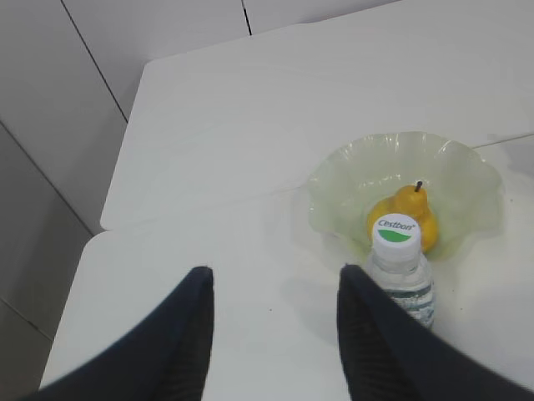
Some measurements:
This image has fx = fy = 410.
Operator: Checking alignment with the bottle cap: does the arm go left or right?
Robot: Right
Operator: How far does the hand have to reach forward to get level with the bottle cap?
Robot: Approximately 153 mm
